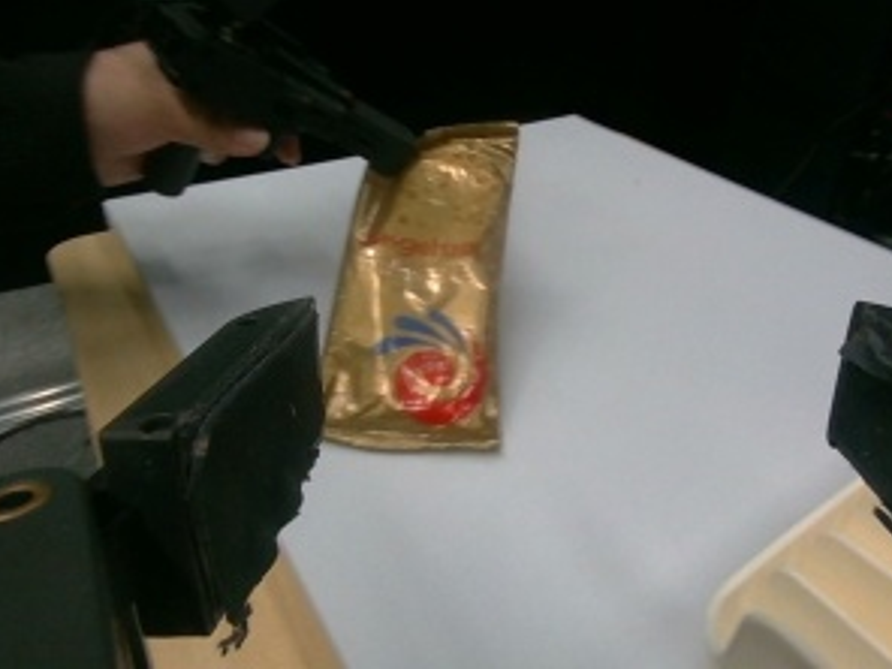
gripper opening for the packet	86 millimeters
